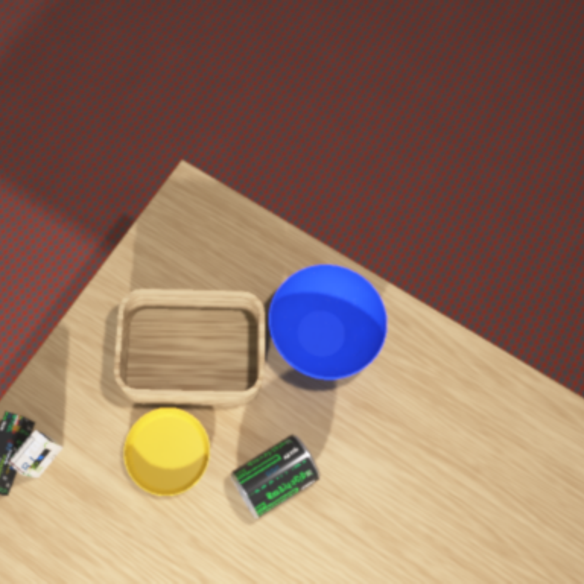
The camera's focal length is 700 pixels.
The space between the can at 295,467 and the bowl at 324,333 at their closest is 8.6 centimetres.
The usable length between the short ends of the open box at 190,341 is 19.8 centimetres.
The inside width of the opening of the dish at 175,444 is 12.2 centimetres.
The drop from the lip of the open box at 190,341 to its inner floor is 7.8 centimetres.
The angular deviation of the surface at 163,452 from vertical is 90 deg.
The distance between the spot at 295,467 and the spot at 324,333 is 22.6 centimetres.
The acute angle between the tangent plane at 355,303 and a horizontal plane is 53 deg.
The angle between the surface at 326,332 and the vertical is 90 deg.
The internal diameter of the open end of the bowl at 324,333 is 16.8 centimetres.
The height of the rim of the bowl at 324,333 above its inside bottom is 7.8 centimetres.
